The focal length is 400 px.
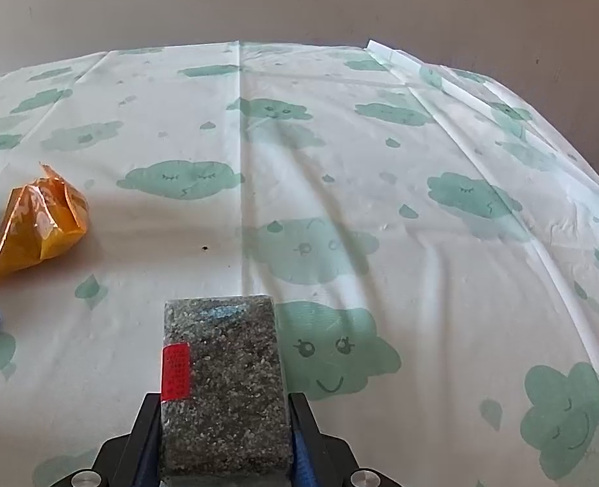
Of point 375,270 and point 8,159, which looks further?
point 8,159

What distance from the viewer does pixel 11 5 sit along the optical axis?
2.736ft

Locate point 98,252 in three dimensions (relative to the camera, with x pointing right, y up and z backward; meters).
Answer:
(-0.094, -0.002, -0.172)

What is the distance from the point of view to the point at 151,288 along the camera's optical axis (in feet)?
0.520

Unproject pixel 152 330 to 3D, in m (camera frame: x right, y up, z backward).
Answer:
(-0.056, -0.033, -0.143)

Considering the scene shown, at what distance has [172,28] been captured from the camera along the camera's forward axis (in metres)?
0.991

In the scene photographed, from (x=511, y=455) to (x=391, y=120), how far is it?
0.264m

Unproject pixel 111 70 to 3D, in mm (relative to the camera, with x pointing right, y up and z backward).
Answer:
(-204, 209, -394)

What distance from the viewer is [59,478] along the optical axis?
0.094 metres

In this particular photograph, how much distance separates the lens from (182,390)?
0.323 ft

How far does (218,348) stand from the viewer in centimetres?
10.9

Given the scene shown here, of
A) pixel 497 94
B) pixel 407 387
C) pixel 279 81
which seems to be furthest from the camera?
pixel 497 94

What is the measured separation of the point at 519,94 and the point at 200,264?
139.1 cm

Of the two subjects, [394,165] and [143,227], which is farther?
[394,165]

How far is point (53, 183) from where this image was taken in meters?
0.154

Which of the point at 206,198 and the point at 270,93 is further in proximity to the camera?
the point at 270,93

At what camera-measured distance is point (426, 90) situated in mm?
394

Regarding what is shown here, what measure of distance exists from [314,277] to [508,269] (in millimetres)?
110

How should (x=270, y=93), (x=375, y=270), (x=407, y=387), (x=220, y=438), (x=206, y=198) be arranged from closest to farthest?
(x=220, y=438) → (x=407, y=387) → (x=375, y=270) → (x=206, y=198) → (x=270, y=93)

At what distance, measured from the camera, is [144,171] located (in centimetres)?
22.6

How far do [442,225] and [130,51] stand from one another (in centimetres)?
45.7

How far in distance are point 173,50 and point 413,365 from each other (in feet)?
1.542

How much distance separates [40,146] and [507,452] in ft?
1.116
